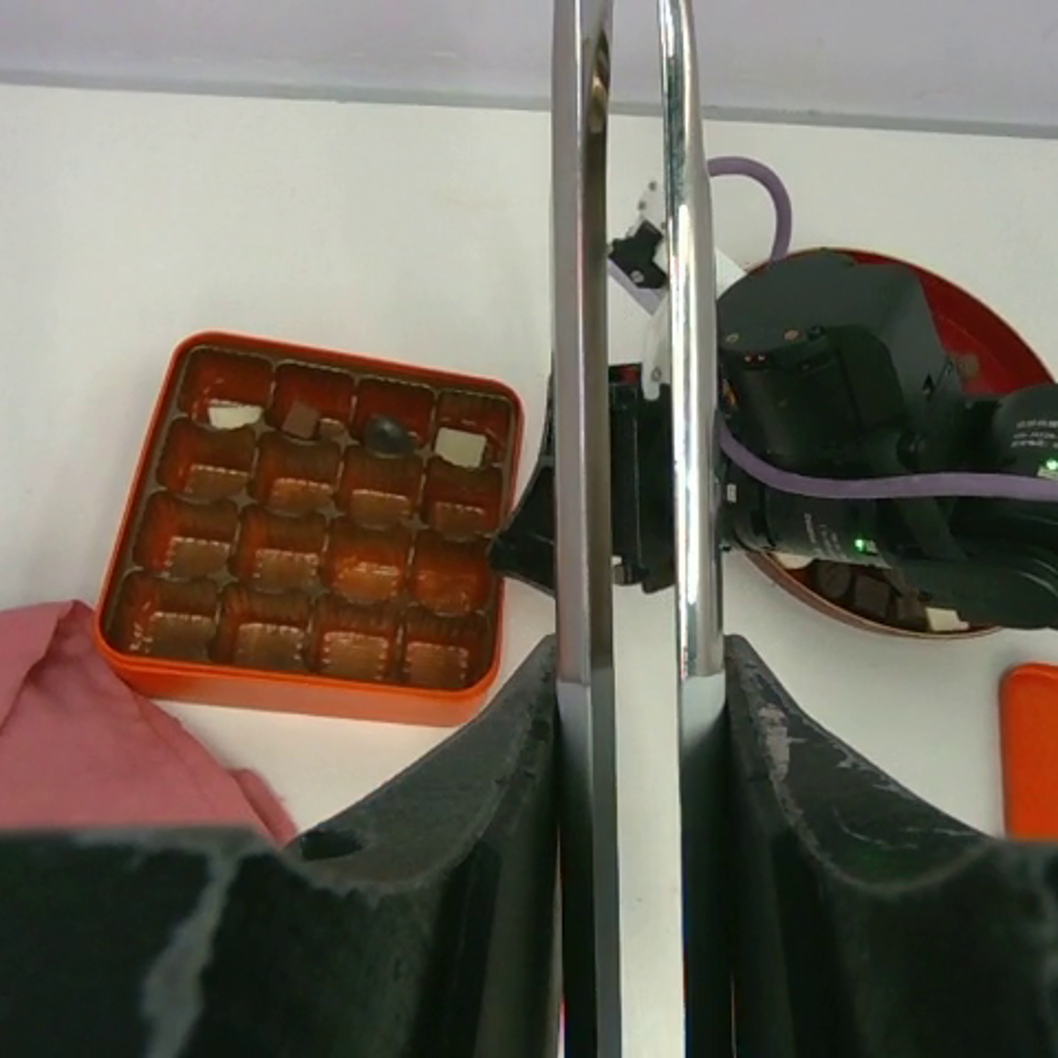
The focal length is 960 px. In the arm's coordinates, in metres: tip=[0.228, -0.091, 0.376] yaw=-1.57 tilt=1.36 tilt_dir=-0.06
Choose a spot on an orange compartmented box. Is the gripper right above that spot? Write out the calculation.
Orange compartmented box: pixel (303, 589)
Spot straight below the gripper: (645, 651)
Error right in the picture ≈ -0.091 m
Error up in the picture ≈ 0.142 m
Picture right, in the arm's axes = (cos(yaw), sin(yaw)) = (cos(-1.57), sin(-1.57)) = (0.001, -1.000)
Picture up, in the arm's axes = (-sin(yaw), cos(yaw)) = (1.000, 0.001)
Move = error right · picture right + error up · picture up = -0.091 · (0.001, -1.000) + 0.142 · (1.000, 0.001) = (0.142, 0.091) m
New position = tip + move = (0.228, -0.091) + (0.142, 0.091) = (0.370, 0.000) m
Distance to move = √(0.142² + 0.091²) = 0.169 m
Lined up (within 0.02 m)? 0.169 ≥ 0.02, so no
